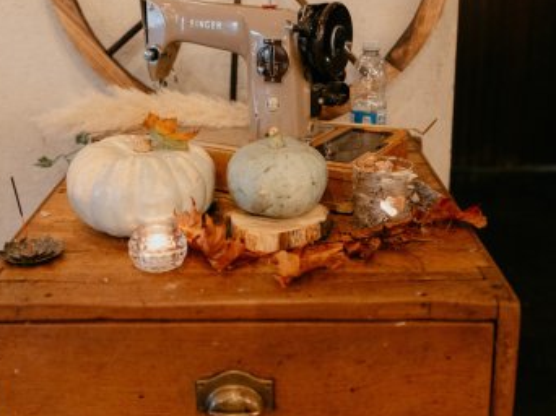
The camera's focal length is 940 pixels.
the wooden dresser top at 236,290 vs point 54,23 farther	point 54,23
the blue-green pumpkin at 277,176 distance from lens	1.37 meters
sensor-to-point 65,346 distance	1.30 meters
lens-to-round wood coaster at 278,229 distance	1.37 meters
